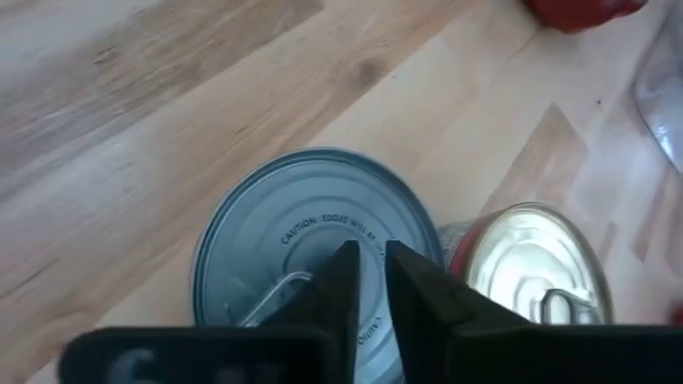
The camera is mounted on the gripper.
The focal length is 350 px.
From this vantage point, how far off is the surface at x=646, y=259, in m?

0.261

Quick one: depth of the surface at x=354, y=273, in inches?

3.2

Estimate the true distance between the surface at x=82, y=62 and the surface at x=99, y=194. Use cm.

4.8

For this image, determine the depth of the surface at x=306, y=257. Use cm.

11.8

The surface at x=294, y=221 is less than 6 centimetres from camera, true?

No

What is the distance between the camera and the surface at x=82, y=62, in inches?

4.7

